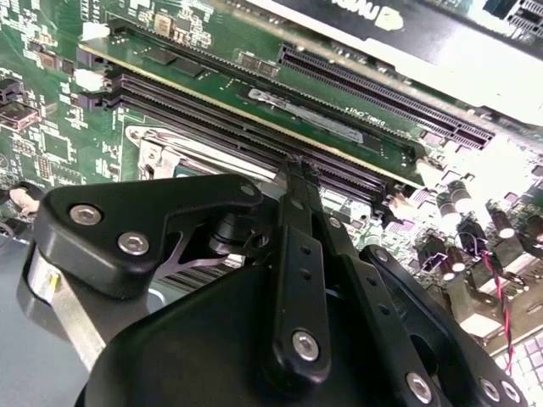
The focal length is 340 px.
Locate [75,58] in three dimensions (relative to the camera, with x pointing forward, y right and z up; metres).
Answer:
(0.154, -0.090, 0.066)

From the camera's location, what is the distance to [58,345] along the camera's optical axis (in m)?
0.203

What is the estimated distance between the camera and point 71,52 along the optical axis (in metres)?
0.152

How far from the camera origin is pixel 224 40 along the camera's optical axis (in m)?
0.137

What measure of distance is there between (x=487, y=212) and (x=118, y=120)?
18.8cm

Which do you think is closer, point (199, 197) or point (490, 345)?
point (199, 197)

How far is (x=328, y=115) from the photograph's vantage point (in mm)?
138

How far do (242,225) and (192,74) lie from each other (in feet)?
0.201

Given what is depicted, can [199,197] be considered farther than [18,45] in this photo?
No

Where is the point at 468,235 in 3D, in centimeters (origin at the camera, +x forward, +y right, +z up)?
(16.0, 9.5, -1.6)

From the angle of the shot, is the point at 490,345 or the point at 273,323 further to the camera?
the point at 490,345

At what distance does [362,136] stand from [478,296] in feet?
0.354

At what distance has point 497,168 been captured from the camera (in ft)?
0.482

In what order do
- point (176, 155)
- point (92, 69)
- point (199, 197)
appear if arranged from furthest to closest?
point (176, 155), point (92, 69), point (199, 197)

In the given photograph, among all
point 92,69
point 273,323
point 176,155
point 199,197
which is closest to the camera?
point 273,323

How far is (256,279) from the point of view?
83 mm

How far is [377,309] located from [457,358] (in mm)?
26

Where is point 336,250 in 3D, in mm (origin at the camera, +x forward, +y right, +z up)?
(106, 21, -15)

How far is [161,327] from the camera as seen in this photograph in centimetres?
6.1

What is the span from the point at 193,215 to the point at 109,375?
0.154 feet

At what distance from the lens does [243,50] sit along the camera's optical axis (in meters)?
0.138

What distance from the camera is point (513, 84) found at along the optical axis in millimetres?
64

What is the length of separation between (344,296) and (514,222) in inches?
4.79
